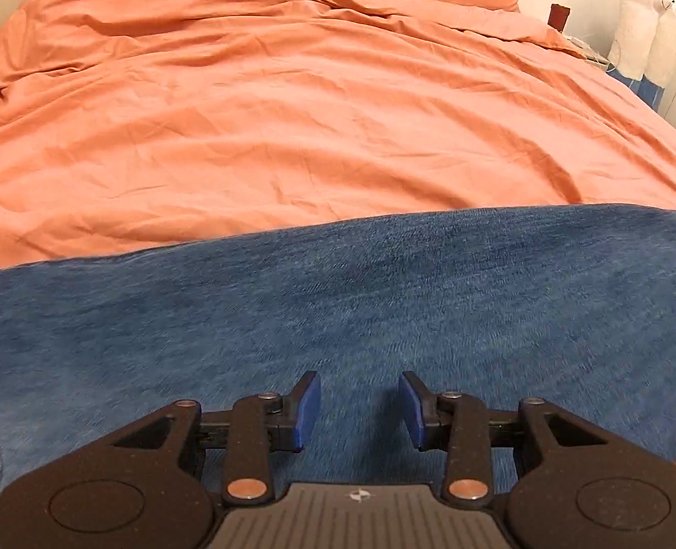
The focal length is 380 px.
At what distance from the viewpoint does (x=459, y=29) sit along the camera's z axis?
2.223ft

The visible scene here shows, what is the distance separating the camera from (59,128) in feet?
1.102

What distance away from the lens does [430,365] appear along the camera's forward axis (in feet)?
0.620

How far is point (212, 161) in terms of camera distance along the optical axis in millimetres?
295

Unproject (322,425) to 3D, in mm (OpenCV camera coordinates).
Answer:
(-8, 72, 169)

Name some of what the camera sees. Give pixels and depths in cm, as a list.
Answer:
- orange duvet [306,104]: 35.7 cm

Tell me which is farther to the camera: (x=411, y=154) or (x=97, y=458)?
(x=411, y=154)

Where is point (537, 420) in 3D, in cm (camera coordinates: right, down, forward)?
(5.0, 3.7, 8.0)

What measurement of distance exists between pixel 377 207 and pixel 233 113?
0.188 meters

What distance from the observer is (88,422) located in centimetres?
15.5

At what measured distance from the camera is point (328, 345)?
198mm

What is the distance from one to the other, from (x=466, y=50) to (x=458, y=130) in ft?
1.022

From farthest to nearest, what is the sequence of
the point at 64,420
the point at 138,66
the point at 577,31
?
the point at 577,31
the point at 138,66
the point at 64,420

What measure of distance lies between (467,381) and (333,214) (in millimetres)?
144

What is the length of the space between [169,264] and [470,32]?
0.775 metres

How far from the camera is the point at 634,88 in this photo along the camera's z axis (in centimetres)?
115.5

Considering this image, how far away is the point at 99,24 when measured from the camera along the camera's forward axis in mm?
484

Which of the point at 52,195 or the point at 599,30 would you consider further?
the point at 599,30
